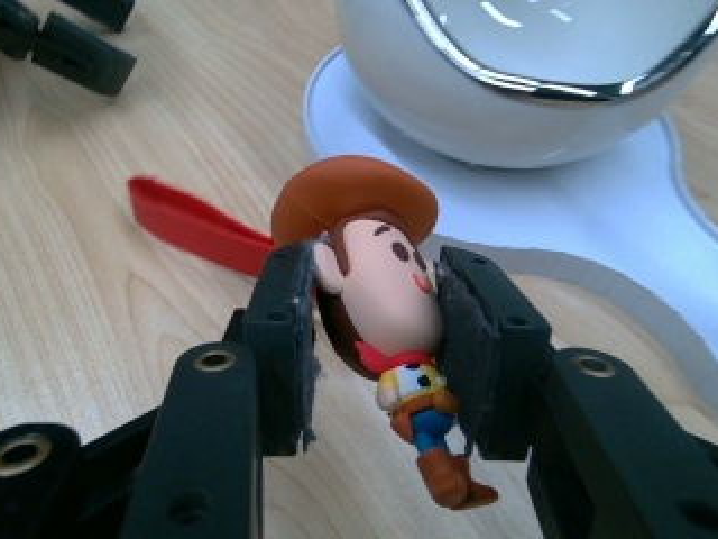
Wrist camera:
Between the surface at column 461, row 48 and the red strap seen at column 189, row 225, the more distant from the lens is the red strap seen at column 189, row 225.
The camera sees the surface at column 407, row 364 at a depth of 9 cm.
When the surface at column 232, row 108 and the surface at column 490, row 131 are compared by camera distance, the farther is the surface at column 232, row 108.
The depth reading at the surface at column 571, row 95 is 14 cm.
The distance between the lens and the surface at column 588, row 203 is 20 cm.
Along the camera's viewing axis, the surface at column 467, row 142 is 17 cm out.
